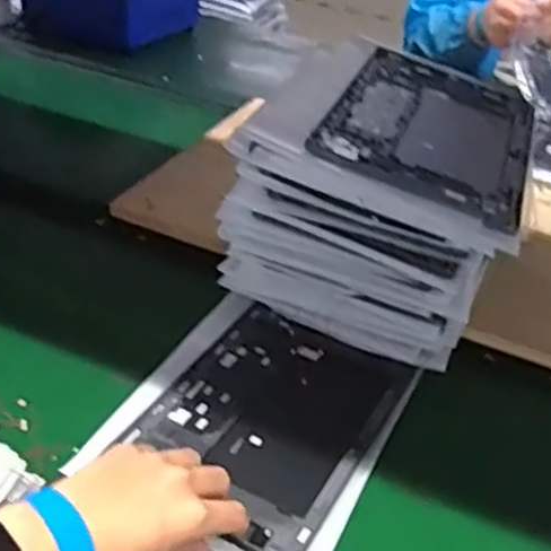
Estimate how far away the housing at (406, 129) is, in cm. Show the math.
Opposite edges: (306, 138), (519, 227)
True size: about 20.7 cm
Size in the image = sqrt((519 - 306)^2 + (227 - 138)^2) = 231 px
Focal length: about 770 px
Distance from the camera = focal length * true size / size in the image = 770 * 20.7 / 231 = 69.0 cm
